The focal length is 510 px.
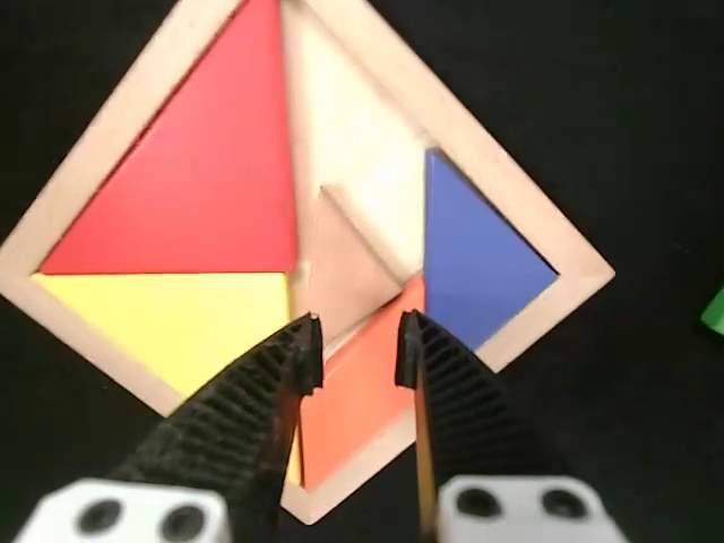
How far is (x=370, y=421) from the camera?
15.4 centimetres

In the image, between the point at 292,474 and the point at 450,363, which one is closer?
the point at 450,363

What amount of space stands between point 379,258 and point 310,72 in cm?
5.2

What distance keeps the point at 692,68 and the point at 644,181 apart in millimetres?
30

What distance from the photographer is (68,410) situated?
0.521 ft

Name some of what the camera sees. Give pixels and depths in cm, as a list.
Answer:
- small tan triangle (341, 266): 14.3 cm
- red triangle (205, 170): 13.3 cm
- yellow triangle (171, 322): 14.7 cm
- square wooden tray (583, 273): 14.0 cm
- dark blue triangle (470, 260): 13.8 cm

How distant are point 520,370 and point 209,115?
113 millimetres

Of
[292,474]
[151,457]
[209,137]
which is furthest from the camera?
[292,474]

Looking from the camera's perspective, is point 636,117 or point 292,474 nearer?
point 636,117

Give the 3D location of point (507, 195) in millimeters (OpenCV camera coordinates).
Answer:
(40, -18, 136)

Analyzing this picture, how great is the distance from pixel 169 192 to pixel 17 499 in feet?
0.395

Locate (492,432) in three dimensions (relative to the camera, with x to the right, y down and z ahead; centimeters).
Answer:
(2.4, 3.0, 9.1)

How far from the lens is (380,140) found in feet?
0.442

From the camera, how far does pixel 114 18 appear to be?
126 millimetres

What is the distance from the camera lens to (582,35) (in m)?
0.128

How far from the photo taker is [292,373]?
4.36 inches

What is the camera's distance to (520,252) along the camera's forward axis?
13.8cm

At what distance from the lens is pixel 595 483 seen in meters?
0.167
